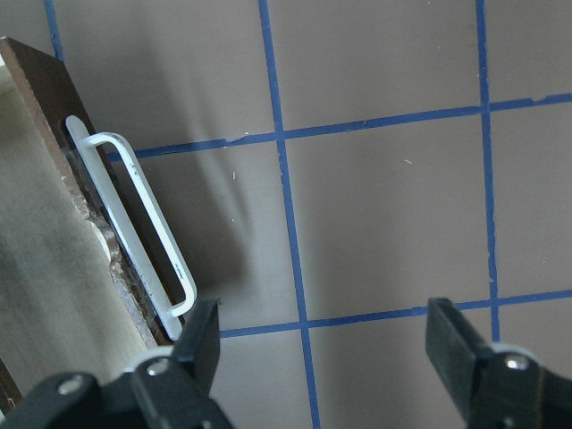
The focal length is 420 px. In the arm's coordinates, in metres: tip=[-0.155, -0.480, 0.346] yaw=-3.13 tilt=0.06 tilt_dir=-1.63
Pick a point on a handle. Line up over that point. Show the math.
Handle: at (86, 142)
Spot straight below the gripper: (308, 204)
Error right in the picture ≈ -0.178 m
Error up in the picture ≈ 0.071 m
Picture right, in the arm's axes = (cos(yaw), sin(yaw)) = (cos(-3.13), sin(-3.13)) = (-1.000, -0.012)
Picture up, in the arm's axes = (-sin(yaw), cos(yaw)) = (0.012, -1.000)
Move = error right × picture right + error up × picture up = -0.178 × (-1.000, -0.012) + 0.071 × (0.012, -1.000) = (0.179, -0.069) m
New position = tip + move = (-0.155, -0.480) + (0.179, -0.069) = (0.024, -0.549) m
Distance to move = √(0.179² + (-0.069)²) = 0.192 m
Lined up before moving (within 0.02 m)? 0.192 ≥ 0.02, so no
